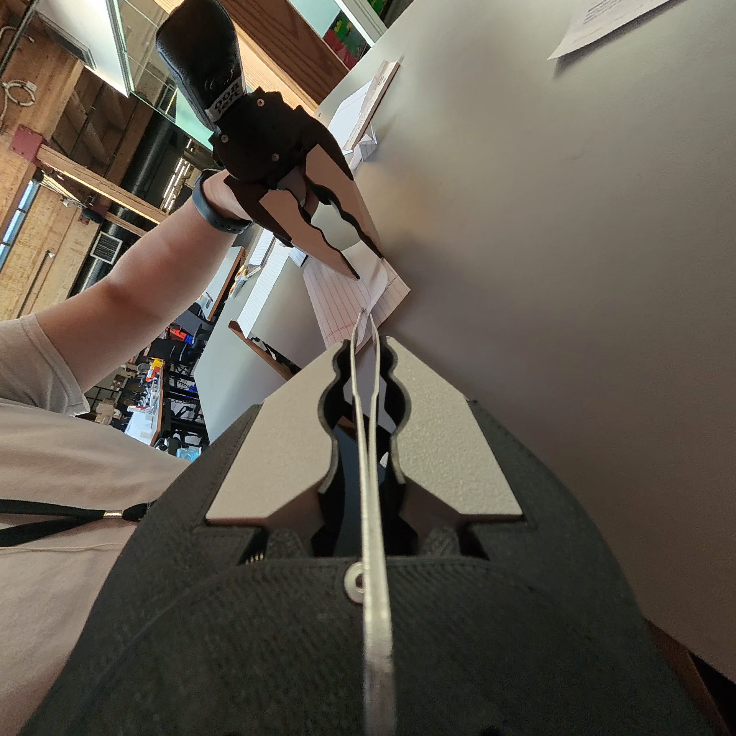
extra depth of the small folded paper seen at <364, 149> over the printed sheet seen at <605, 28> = 208 millimetres.
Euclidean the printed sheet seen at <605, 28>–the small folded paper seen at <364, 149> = 262 millimetres.
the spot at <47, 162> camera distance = 3856 millimetres.
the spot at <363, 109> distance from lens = 451 millimetres.
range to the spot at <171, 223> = 331 millimetres.
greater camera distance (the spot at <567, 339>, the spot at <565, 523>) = The spot at <567, 339>.
